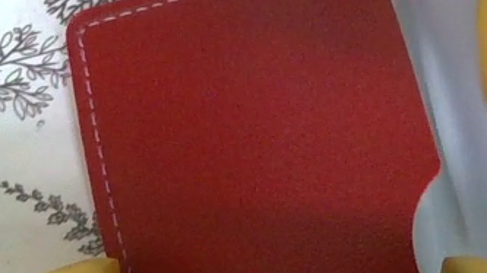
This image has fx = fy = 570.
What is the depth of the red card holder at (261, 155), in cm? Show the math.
Actual size ~ 5.8 cm
Edges: (101, 226), (427, 183)
Size in the image = sqrt((427 - 101)**2 + (226 - 183)**2) = 329 px
Distance from the camera = focal length * actual size / size in the image = 570 * 5.8 / 329 = 10.0 cm
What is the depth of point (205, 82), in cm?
10.4
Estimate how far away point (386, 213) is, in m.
0.101
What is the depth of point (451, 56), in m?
0.114
